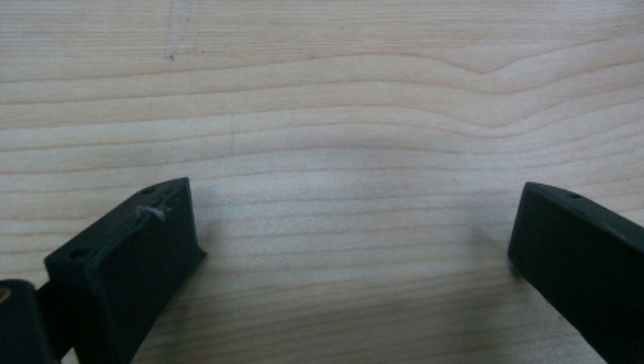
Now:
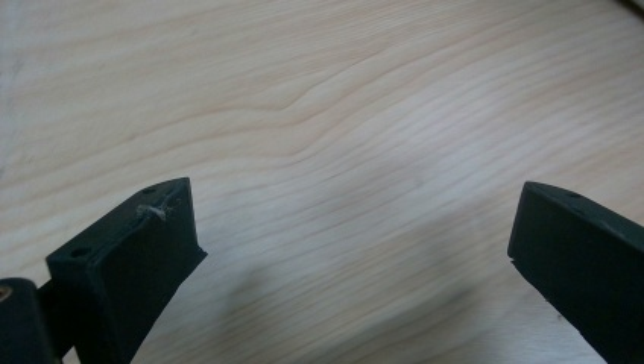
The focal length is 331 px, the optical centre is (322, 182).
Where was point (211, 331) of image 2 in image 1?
[379, 296]
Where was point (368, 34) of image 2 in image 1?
[592, 15]
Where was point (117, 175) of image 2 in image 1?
[289, 93]
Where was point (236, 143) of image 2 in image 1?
[425, 96]
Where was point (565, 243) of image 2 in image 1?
on the gripper
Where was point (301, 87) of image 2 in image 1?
[505, 55]
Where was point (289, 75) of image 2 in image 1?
[492, 38]
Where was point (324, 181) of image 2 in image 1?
[525, 168]
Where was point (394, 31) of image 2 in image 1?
[626, 19]
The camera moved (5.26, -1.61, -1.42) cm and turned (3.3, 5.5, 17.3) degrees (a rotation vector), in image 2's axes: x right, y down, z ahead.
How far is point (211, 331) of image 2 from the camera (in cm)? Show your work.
Match in image 1: (379, 296)
Lens distortion: small
Without the rotation = (379, 296) rotated by (-3.3, -5.5, -17.3) degrees = (382, 298)
Parallax in x = 382 - 211 = 171 px
Pixels from centre = 382 - 322 = 60 px
Depth = (focal length * move right - pixels from centre * move ahead) / parallax = (331 * 5.26 - 60 * (-1.42)) / 171 = (1741.06 - (-85.2)) / 171 = 1826.26 / 171 = 10.7 cm
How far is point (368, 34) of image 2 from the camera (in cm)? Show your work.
Match in image 1: (592, 15)
Lens distortion: small
Without the rotation = (592, 15) rotated by (-3.3, -5.5, -17.3) degrees = (484, -14)
Parallax in x = 484 - 368 = 116 px
Pixels from centre = 484 - 322 = 162 px
Depth = (focal length * move right - pixels from centre * move ahead) / parallax = (331 * 5.26 - 162 * (-1.42)) / 116 = (1741.06 - (-230.04)) / 116 = 1971.1 / 116 = 17.0 cm
